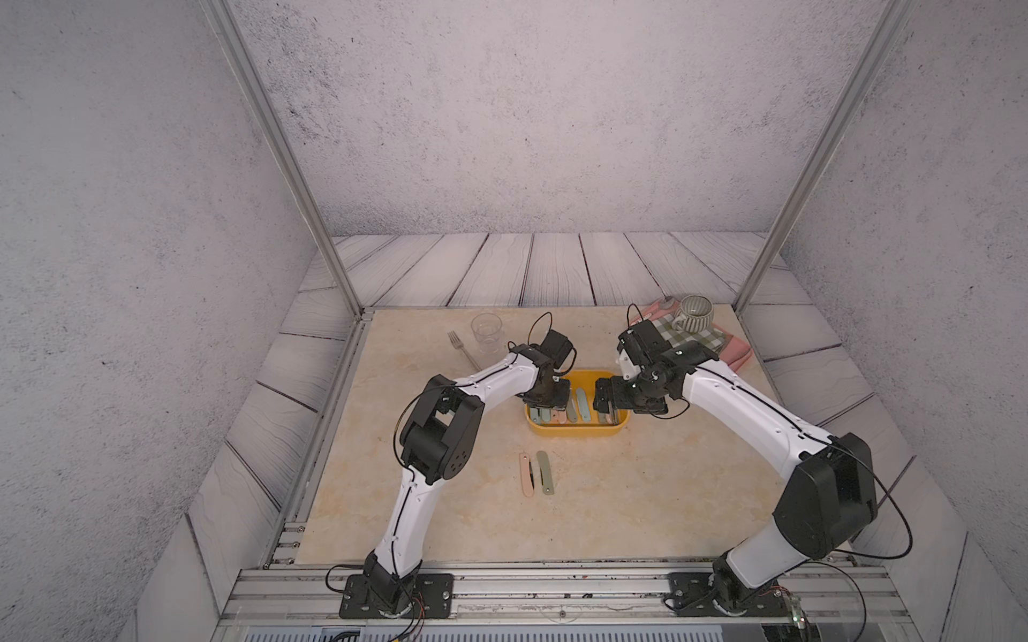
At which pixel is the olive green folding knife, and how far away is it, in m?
(543, 463), 0.920 m
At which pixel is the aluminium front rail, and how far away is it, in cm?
(827, 593), 75.9 cm
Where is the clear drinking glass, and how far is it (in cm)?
(486, 326), 115.6 cm
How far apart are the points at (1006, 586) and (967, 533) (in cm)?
7.2
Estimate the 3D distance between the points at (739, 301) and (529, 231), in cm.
68.4
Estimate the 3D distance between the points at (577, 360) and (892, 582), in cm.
71.6
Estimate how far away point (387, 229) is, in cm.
106.9
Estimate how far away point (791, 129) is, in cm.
87.9
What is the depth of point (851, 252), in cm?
84.9
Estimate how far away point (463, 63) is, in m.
0.79
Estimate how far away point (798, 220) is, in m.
1.00
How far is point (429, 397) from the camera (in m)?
0.59
